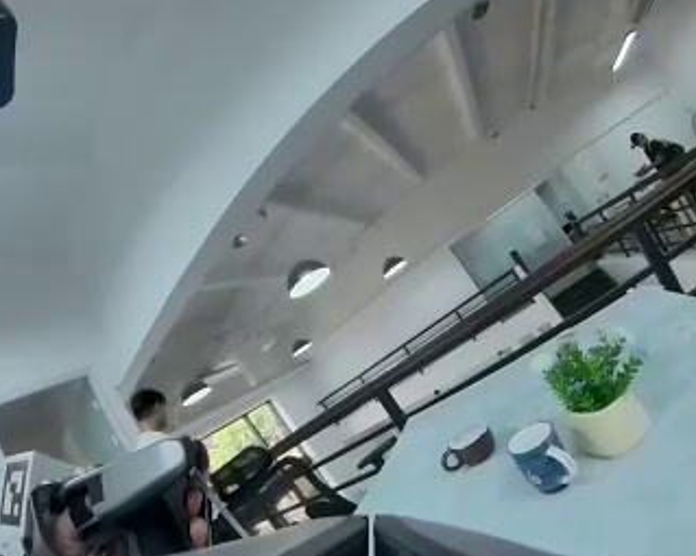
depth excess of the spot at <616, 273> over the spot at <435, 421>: 3.57 m
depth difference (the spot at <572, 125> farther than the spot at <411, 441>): 4.62 m
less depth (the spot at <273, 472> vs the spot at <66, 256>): The spot at <273, 472>
